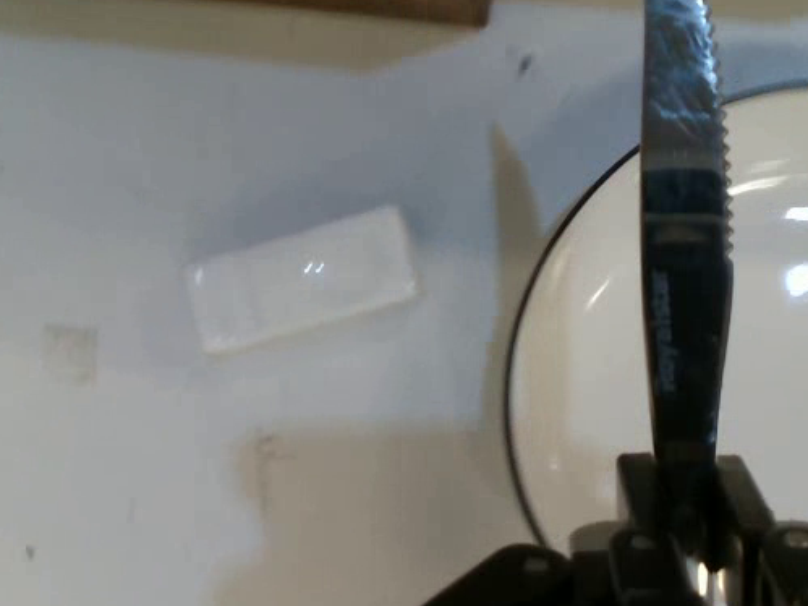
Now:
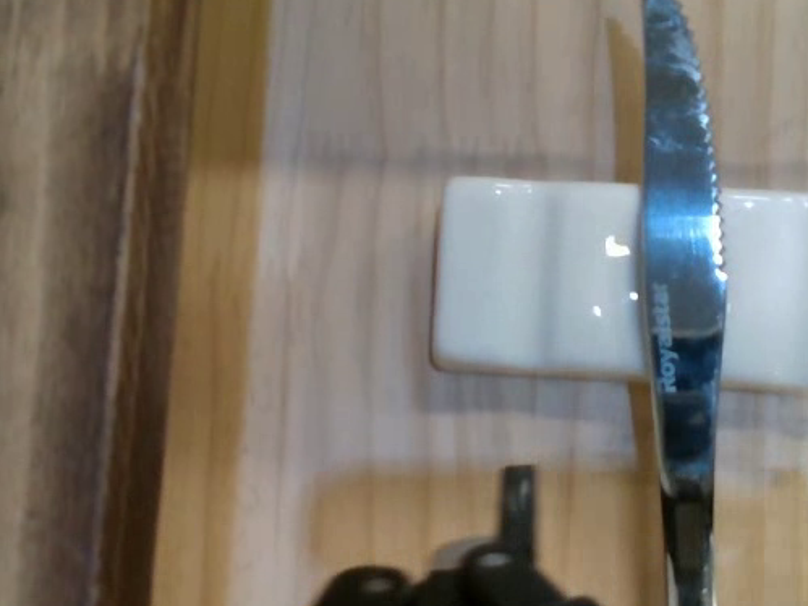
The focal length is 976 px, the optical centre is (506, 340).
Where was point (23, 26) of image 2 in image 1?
out of view
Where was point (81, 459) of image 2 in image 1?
out of view
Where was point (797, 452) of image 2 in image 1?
out of view
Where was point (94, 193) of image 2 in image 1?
out of view
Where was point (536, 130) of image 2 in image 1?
out of view
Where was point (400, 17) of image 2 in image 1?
out of view
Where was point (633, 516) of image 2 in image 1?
out of view
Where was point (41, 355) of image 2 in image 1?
out of view
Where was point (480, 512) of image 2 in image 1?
out of view
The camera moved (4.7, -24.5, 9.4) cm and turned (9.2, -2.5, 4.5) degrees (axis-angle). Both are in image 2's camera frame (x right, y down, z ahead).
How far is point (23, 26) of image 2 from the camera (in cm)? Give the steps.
In image 1: out of view, so can't triangulate
Estimated depth ≈ 14.2 cm
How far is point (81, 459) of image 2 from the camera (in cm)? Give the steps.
In image 1: out of view, so can't triangulate
Estimated depth ≈ 13.4 cm
